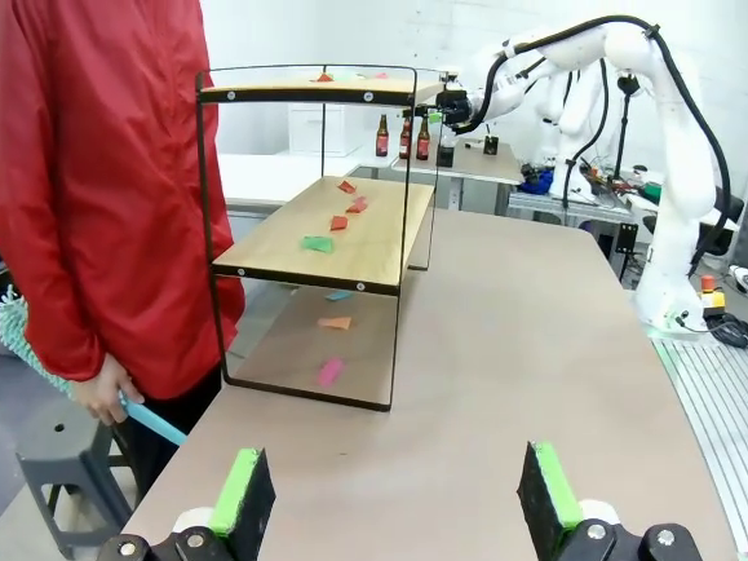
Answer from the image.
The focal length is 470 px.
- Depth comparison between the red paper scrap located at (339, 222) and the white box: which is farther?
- The white box
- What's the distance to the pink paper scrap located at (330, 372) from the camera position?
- 585 millimeters
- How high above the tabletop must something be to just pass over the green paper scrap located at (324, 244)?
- 164 millimeters
